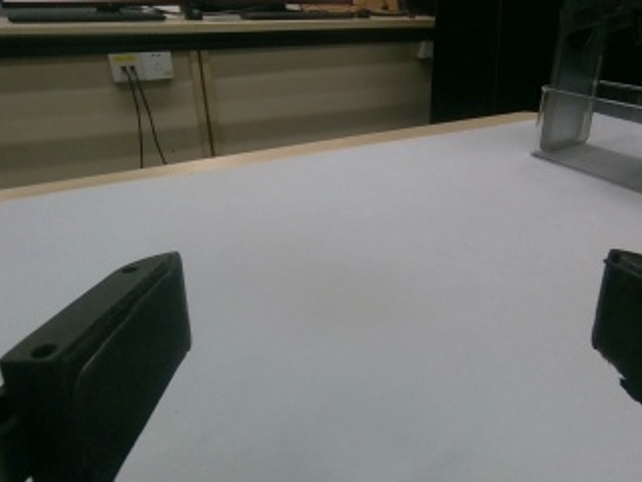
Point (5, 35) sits 1.098 metres from the camera.
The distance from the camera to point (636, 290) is 0.076 metres.
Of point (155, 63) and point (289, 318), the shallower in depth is point (289, 318).
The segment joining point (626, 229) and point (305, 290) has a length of 0.251 metres.
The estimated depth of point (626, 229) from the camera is 0.315 metres.
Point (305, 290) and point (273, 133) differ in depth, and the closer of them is point (305, 290).
